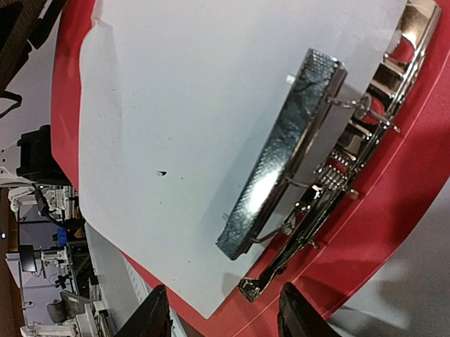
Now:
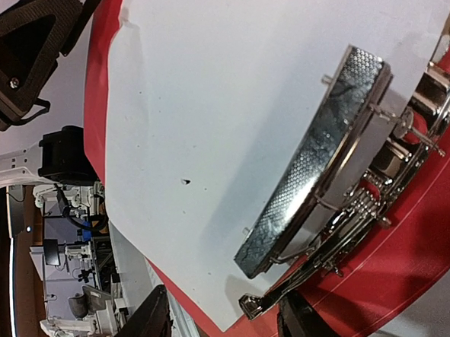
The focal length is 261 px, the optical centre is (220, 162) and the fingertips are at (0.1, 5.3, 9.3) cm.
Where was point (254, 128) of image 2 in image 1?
[229, 119]
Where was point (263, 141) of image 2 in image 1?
[237, 130]
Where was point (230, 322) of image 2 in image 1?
[213, 307]
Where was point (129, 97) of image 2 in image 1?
[103, 95]
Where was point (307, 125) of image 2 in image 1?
[276, 116]
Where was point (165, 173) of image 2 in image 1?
[141, 167]
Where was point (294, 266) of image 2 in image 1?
[272, 243]
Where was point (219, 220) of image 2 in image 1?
[197, 208]
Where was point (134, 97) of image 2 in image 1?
[107, 95]
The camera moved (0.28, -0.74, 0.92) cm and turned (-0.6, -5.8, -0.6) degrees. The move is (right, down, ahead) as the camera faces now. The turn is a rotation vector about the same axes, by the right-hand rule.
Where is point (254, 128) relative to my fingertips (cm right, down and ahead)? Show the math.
In image 1: (229, 119)
Lens distortion: too large to triangulate
Depth by eye ≈ 9.1 cm
Right of the camera = (x − centre x) × depth / focal length = (254 − 220) × 9.1 / 261 = 1.2 cm
Down from the camera = (y − centre y) × depth / focal length = (128 − 162) × 9.1 / 261 = -1.2 cm
From the fingertips = (right, down, depth) − fingertips = (1.2, -1.2, 9.1) − (0.1, 5.3, 9.3) = (1.1, -6.5, -0.2) cm
Is that point where the fingertips would close? no
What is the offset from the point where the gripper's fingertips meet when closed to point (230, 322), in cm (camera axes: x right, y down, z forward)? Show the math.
In image 1: (213, 307)
Lens distortion: too large to triangulate
Depth by eye ≈ 12.5 cm
Right of the camera ≈ 0.5 cm
Down from the camera ≈ 8.8 cm
From the fingertips = (right, down, depth) − fingertips = (0.5, 8.8, 12.5) − (0.1, 5.3, 9.3) = (0.4, 3.5, 3.2) cm
Is that point where the fingertips would close? no
